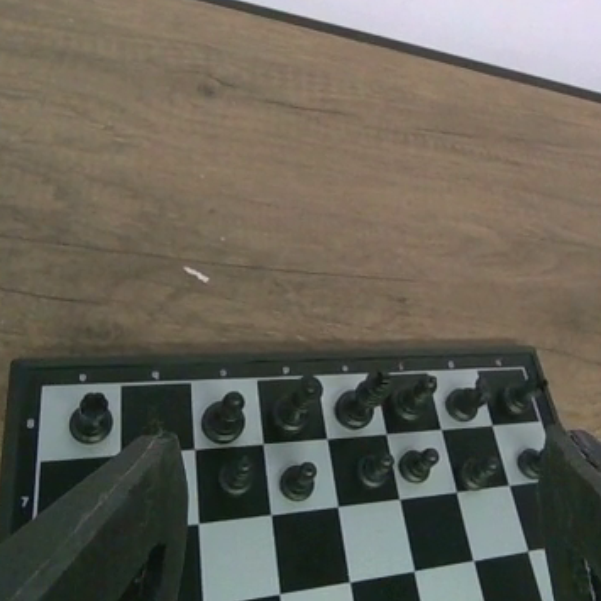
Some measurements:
4 centimetres: is the black pawn located at <92, 420> wider than that? -> Nope
Work out how far the board located at <434, 554> is from the camera's viewpoint. Use cm. Digits only. -> 30.7
How far away does the black pawn located at <92, 420> sit from the point where this was shot, in cm? Digits only. -> 27.3
